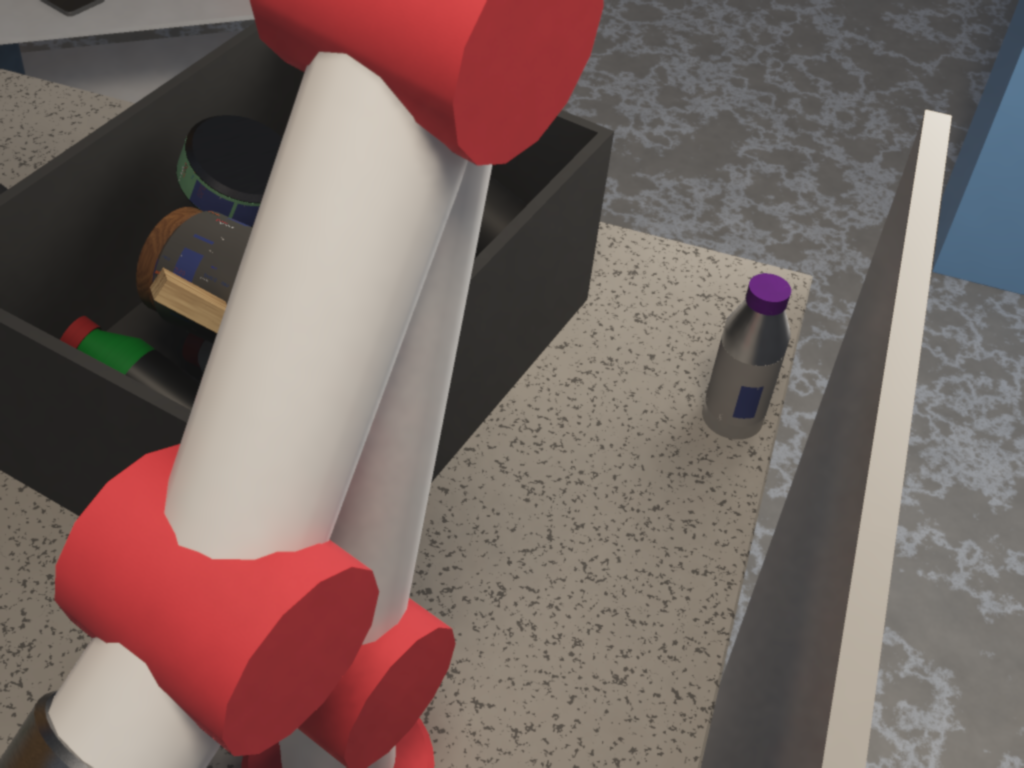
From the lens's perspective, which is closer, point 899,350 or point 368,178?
point 368,178

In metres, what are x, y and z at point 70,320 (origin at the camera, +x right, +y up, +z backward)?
(-0.329, 0.047, -0.993)

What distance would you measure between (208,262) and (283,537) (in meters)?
0.45

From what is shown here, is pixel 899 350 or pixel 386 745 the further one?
pixel 899 350

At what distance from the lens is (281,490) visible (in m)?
0.48

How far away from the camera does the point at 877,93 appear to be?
2.82 metres

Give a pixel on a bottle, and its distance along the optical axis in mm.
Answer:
(749, 359), 953 mm

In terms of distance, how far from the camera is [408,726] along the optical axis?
69.6 centimetres

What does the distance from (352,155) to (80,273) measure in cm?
59.3

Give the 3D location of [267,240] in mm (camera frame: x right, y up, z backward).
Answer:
(-86, 50, -467)

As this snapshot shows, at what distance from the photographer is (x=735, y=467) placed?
99.5cm

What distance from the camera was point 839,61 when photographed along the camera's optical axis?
289.8 centimetres

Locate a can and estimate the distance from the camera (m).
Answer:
[228,165], 0.956 m

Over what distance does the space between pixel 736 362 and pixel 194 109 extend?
1.484 ft

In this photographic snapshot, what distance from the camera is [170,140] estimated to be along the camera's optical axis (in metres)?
1.01

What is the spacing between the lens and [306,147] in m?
0.46

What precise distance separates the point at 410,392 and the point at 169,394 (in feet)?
1.38

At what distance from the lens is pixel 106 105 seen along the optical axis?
1246 mm

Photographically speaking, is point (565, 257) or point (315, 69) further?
point (565, 257)
